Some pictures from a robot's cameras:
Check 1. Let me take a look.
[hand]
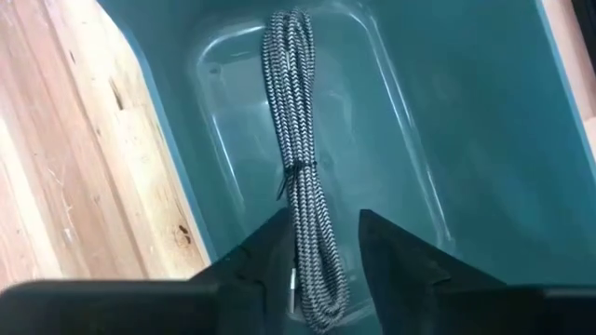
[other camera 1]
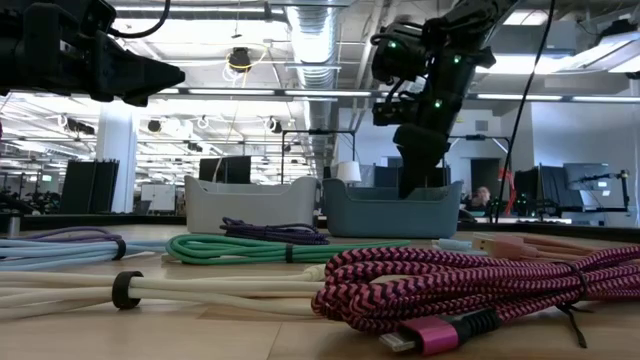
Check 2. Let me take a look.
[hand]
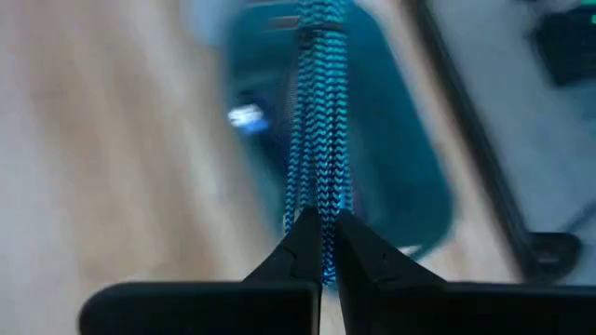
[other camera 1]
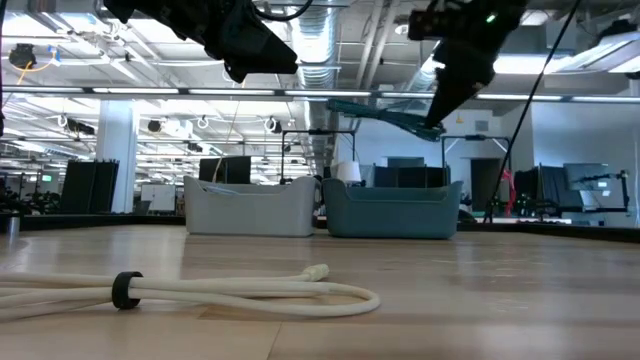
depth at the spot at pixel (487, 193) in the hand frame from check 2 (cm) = 36.7
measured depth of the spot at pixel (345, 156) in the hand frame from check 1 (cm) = 17.2
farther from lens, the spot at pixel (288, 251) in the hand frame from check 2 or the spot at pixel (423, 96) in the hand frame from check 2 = spot at pixel (423, 96) in the hand frame from check 2
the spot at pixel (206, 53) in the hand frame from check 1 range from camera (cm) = 15.9
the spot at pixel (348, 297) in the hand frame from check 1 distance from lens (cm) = 16.4
